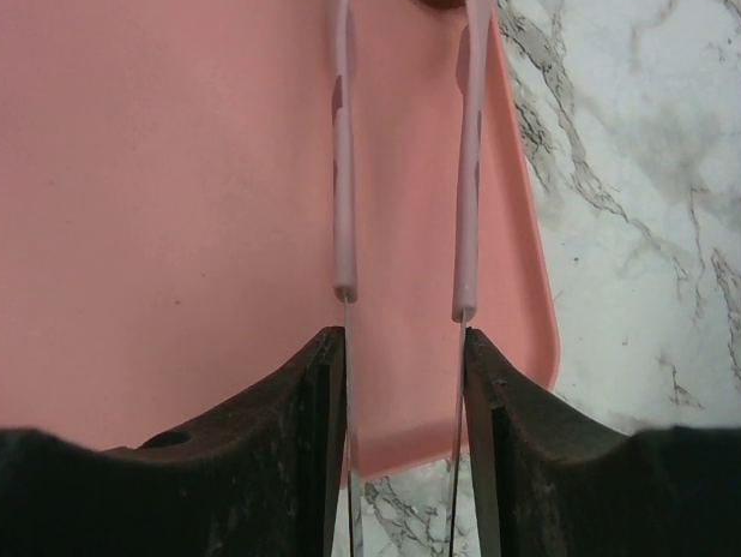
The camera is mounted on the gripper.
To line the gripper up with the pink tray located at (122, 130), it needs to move 10 cm left.
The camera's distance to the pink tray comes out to 18 cm.
